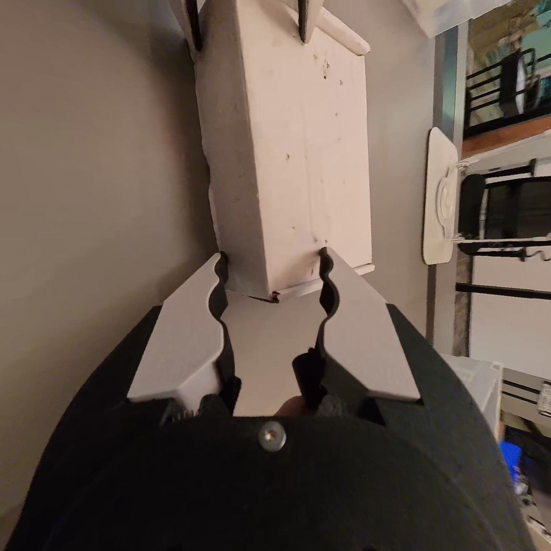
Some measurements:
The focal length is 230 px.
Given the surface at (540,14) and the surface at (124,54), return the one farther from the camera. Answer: Looking at the surface at (540,14) and the surface at (124,54), the one further back is the surface at (540,14).
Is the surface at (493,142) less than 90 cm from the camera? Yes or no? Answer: no
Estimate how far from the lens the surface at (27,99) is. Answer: The scene depth at the surface at (27,99) is 9.7 cm.
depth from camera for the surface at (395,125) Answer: In camera coordinates, the surface at (395,125) has a depth of 30.4 cm.
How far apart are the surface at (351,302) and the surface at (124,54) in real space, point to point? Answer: The 3D distance between the surface at (351,302) and the surface at (124,54) comes to 16.3 cm.
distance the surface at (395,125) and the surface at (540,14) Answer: Measured in 3D, the distance from the surface at (395,125) to the surface at (540,14) is 489.8 cm.
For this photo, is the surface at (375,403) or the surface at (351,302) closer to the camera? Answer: Of the surface at (351,302) and the surface at (375,403), the one nearer the lens is the surface at (375,403).
